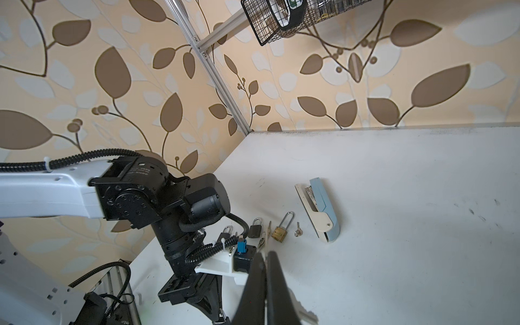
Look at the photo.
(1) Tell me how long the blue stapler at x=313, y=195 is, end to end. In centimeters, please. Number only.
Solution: 13.4
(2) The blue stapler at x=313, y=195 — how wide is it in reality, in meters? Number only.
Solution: 0.054
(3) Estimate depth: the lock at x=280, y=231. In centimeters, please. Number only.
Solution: 42.4
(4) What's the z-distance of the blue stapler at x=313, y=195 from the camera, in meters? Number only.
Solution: 0.434
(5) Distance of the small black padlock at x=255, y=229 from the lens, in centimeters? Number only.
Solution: 46.6
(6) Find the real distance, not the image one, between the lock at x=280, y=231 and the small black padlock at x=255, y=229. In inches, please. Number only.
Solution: 2.9
